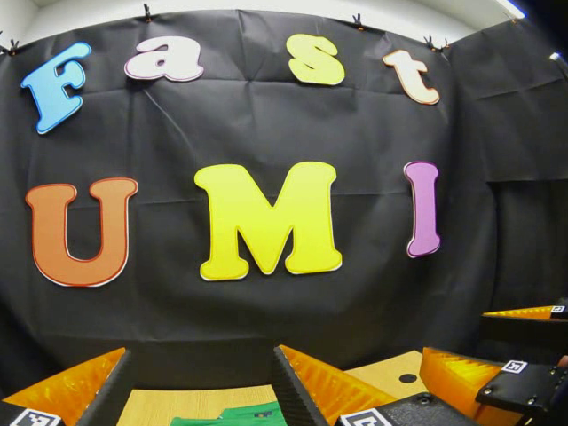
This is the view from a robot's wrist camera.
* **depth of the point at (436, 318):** 76.6 cm
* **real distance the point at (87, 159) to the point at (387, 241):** 80.5 cm
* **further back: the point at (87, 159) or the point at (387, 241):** The point at (387, 241)
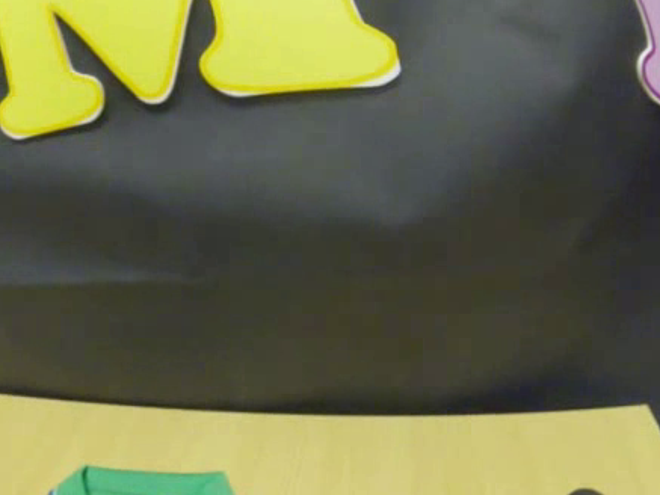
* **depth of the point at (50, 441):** 41.8 cm
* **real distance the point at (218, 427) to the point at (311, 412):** 10.4 cm
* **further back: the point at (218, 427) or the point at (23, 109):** The point at (218, 427)
